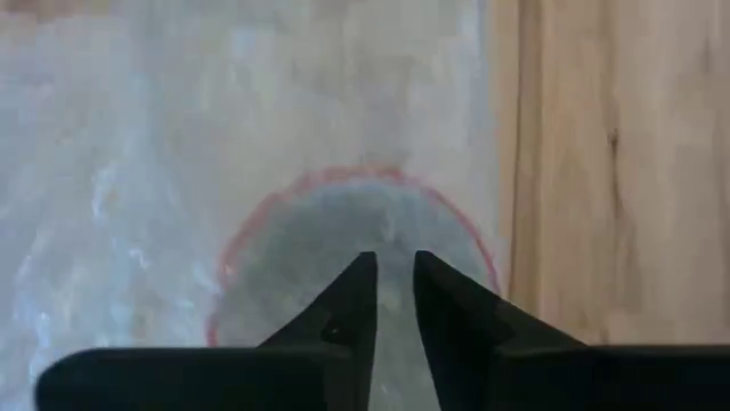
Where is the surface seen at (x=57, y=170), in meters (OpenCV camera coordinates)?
(-0.179, -0.021, 0.216)

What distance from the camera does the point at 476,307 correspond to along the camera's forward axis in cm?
7.1

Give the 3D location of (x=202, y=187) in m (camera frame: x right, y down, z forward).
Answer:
(-0.095, -0.011, 0.220)

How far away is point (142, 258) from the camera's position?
206 millimetres

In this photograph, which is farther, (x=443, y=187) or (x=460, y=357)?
(x=443, y=187)

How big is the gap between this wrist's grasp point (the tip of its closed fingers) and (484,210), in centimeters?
13.8

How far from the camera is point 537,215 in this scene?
231mm

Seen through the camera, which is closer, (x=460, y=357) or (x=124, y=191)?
(x=460, y=357)

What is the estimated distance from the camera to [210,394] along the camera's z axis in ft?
0.12

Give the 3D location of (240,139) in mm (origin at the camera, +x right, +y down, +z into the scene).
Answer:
(-76, -42, 231)

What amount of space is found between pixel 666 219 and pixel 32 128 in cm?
40.1

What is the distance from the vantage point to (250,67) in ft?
0.81

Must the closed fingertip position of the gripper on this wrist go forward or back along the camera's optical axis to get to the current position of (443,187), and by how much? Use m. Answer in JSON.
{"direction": "forward", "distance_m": 0.122}

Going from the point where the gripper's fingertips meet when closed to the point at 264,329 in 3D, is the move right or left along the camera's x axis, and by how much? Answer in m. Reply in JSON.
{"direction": "left", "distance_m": 0.067}

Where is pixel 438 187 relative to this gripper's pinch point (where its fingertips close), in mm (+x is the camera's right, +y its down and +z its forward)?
(37, -30, 122)

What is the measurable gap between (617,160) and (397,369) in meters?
0.20

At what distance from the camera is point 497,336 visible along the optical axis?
6.1 cm

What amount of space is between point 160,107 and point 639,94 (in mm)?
326

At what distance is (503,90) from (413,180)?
0.311ft

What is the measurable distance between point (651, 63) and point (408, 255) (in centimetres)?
22.9

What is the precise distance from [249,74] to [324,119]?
5.9 cm

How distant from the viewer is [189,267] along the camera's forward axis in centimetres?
20.8

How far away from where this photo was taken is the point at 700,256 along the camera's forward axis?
23.5 centimetres

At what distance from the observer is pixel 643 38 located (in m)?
0.27

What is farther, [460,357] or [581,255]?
[581,255]
